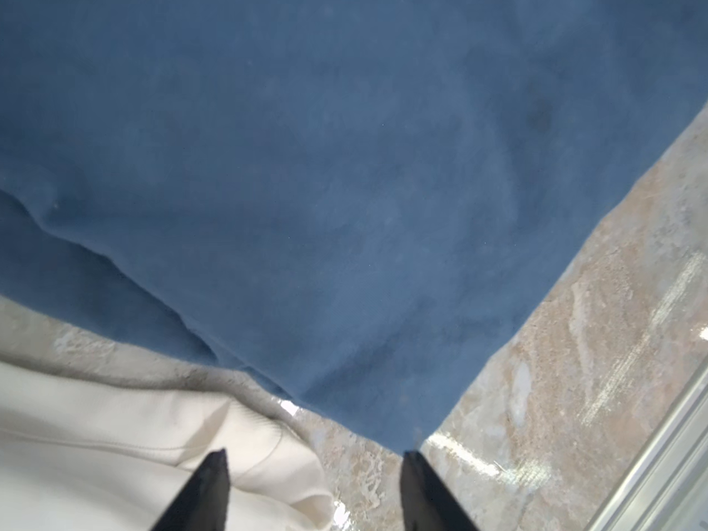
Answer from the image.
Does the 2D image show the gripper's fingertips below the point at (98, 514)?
no
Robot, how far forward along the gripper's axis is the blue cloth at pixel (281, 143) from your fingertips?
5.8 cm
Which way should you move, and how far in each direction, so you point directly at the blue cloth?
left by 1.1 cm and up by 6.4 cm
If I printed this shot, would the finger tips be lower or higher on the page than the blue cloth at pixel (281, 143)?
lower
